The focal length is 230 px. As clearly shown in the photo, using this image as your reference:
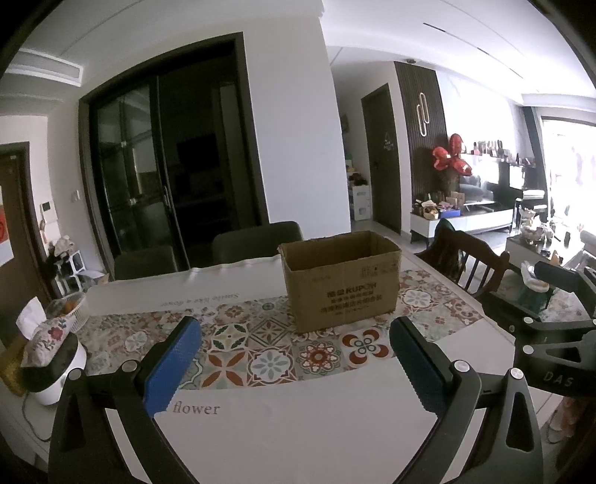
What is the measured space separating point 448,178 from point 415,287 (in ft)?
8.35

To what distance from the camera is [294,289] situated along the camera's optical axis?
16.21 inches

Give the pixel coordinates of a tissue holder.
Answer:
(44,336)

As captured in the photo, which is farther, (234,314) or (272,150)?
(272,150)

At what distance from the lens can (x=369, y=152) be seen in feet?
11.04

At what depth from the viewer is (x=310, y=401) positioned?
0.30 meters

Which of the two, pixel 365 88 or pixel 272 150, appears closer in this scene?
pixel 272 150

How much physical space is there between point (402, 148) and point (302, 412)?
2920 mm

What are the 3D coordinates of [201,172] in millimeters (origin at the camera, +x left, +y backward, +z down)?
(723, -1592, -620)

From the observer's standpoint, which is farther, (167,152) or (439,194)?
(439,194)

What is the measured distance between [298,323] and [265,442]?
24.5cm

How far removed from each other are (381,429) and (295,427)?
0.407 feet

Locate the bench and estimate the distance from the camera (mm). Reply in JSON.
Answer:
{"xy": [298, 439], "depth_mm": 241}

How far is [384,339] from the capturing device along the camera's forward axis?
0.40 metres

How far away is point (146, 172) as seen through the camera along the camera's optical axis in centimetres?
144.9

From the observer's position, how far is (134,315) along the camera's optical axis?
57.6 cm

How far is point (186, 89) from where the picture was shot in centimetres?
130.4

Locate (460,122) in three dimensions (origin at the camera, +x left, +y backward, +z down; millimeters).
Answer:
(-2239, -2112, -1767)

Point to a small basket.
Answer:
(68, 305)

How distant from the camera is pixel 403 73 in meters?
1.87
